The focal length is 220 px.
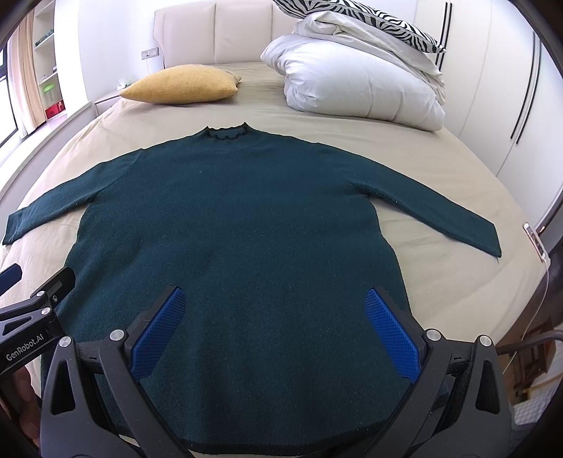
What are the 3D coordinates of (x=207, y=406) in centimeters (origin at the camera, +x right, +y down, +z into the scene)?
(-5.8, 15.0, 13.0)

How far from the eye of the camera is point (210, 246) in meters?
0.247

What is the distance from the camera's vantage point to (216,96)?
615 mm

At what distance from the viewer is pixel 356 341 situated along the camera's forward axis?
179 mm

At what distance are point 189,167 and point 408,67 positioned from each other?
78.3 cm

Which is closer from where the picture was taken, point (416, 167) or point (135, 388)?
point (135, 388)

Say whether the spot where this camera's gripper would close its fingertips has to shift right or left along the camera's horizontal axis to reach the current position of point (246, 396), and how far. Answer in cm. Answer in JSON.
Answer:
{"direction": "left", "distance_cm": 2.6}

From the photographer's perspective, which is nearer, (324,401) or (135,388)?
(135,388)

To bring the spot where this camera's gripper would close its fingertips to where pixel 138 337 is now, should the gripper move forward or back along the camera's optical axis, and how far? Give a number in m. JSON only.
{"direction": "back", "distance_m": 0.065}

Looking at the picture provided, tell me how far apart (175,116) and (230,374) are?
2.102ft

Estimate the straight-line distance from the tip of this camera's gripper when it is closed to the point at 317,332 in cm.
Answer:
9.2

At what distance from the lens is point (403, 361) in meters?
0.064

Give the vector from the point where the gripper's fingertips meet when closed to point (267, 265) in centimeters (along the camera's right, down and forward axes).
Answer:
(-1.0, 0.4, 10.7)

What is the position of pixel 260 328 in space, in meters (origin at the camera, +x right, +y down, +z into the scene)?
(-0.015, 0.094, 0.188)

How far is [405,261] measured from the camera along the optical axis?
25.2cm

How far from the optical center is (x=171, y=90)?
0.559 meters

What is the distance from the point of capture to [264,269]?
0.763 ft

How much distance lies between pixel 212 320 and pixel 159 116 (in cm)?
63.4

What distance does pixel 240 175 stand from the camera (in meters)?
0.336

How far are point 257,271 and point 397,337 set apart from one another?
0.565 ft

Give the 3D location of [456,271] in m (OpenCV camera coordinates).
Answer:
(0.279, 0.066, 0.245)

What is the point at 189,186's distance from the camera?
312 millimetres

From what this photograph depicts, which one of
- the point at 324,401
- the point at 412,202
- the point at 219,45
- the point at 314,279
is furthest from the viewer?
the point at 219,45

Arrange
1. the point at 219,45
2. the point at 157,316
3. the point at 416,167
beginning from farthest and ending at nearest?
1. the point at 219,45
2. the point at 416,167
3. the point at 157,316

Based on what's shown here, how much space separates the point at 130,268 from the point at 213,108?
0.555m

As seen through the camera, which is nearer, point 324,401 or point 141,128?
point 324,401

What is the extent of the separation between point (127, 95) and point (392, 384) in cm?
95.8
